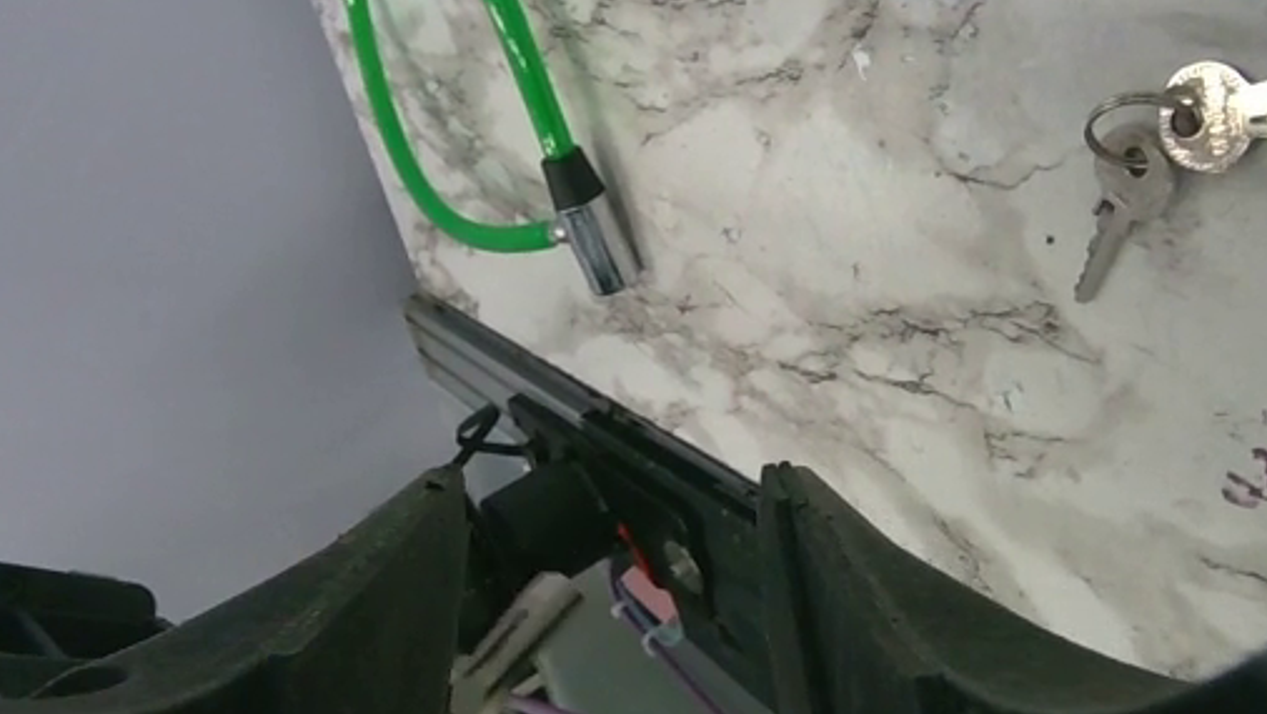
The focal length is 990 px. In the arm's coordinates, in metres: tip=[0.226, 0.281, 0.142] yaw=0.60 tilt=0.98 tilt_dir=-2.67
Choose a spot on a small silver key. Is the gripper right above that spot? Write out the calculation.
Small silver key: pixel (1230, 111)
Where the gripper would land: (1132, 207)
Offset right in the image ≈ 0.011 m
Offset up in the image ≈ 0.026 m
Image right, in the arm's axes = (cos(yaw), sin(yaw)) = (cos(0.60), sin(0.60)) = (0.825, 0.565)
Image up, in the arm's axes = (-sin(yaw), cos(yaw)) = (-0.565, 0.825)
Move = offset right × image right + offset up × image up = 0.011 × (0.825, 0.565) + 0.026 × (-0.565, 0.825) = (-0.006, 0.028) m
New position = tip + move = (0.226, 0.281) + (-0.006, 0.028) = (0.220, 0.309) m
Length of the move = √((-0.006)² + 0.028²) = 0.029 m
Lined up (within 0.02 m)? 0.029 ≥ 0.02, so no
